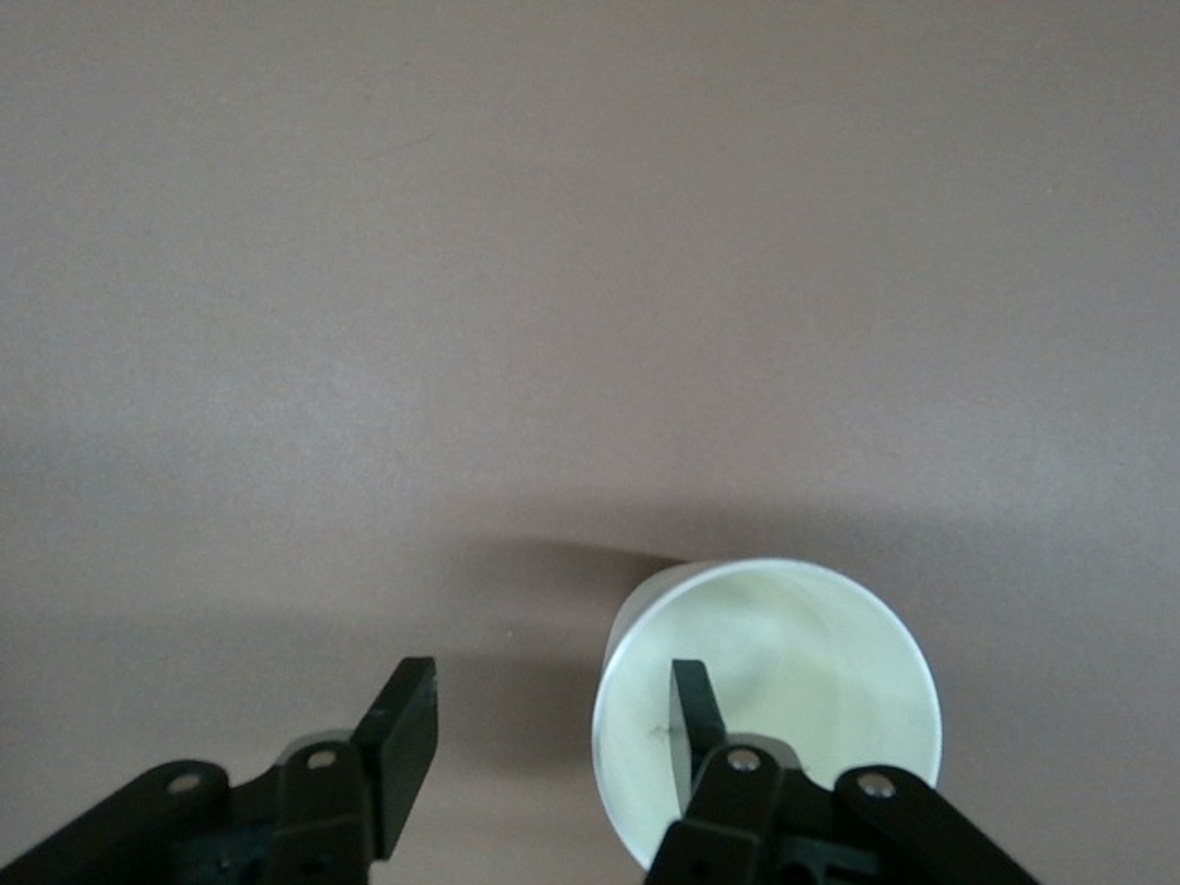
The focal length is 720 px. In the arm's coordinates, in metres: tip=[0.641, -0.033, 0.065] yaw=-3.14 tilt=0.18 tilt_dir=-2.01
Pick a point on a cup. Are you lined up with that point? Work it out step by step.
Cup: pixel (817, 668)
Where the gripper would land: (548, 658)
Gap right in the picture ≈ 0.075 m
Gap up in the picture ≈ 0.003 m
Picture right, in the arm's axes = (cos(yaw), sin(yaw)) = (cos(-3.14), sin(-3.14)) = (-1.000, -0.002)
Picture up, in the arm's axes = (-sin(yaw), cos(yaw)) = (0.002, -1.000)
Move = gap right · picture right + gap up · picture up = 0.075 · (-1.000, -0.002) + 0.003 · (0.002, -1.000) = (-0.075, -0.003) m
Target = tip + move = (0.641, -0.033) + (-0.075, -0.003) = (0.566, -0.036) m
Distance to move = √((-0.075)² + (-0.003)²) = 0.075 m
Lined up (within 0.02 m)? 0.075 ≥ 0.02, so no
